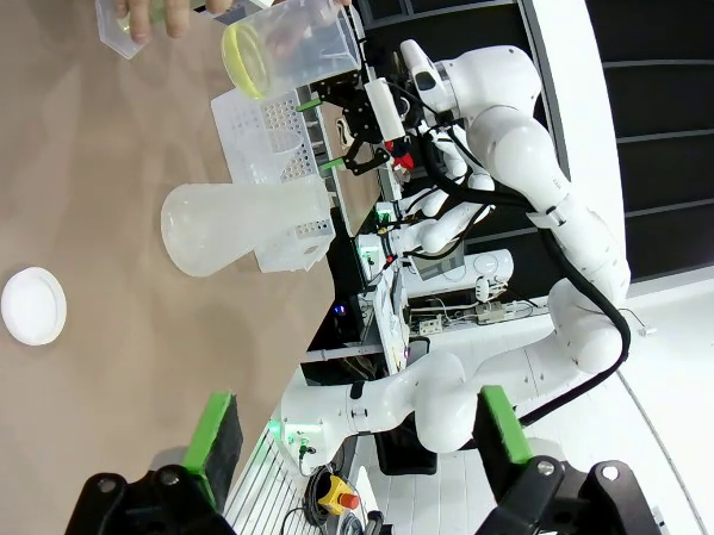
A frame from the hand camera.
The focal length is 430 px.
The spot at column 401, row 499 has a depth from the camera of 9 feet.
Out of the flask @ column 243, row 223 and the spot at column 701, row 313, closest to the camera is the flask @ column 243, row 223.
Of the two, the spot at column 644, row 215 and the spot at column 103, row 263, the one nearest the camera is the spot at column 103, row 263.
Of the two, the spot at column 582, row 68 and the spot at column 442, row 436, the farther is the spot at column 582, row 68.
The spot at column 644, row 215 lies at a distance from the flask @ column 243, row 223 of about 16 feet.
